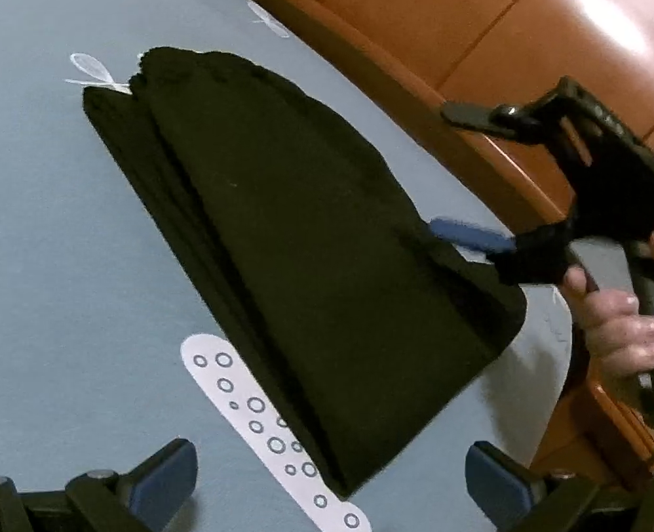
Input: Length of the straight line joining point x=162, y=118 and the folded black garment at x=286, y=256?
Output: roughly 12.0 centimeters
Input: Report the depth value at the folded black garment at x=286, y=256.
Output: I'd estimate 25.7 centimeters.
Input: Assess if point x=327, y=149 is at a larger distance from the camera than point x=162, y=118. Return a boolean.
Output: true
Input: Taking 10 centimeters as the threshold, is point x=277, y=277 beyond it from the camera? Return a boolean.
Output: true
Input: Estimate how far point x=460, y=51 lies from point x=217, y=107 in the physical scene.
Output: I get 43.5 centimeters.
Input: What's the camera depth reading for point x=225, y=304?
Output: The depth is 24.0 centimeters.
